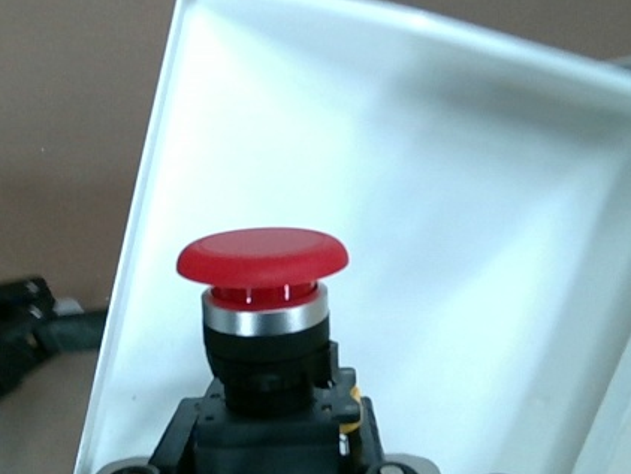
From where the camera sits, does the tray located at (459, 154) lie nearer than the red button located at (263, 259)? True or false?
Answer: false
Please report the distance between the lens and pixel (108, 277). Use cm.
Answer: 39.4 centimeters
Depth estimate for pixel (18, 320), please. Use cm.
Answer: 30.9 centimeters
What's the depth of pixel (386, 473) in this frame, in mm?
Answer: 118 millimeters
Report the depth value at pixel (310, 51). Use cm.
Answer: 20.6 centimeters
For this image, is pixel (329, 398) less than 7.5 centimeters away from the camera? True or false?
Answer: false
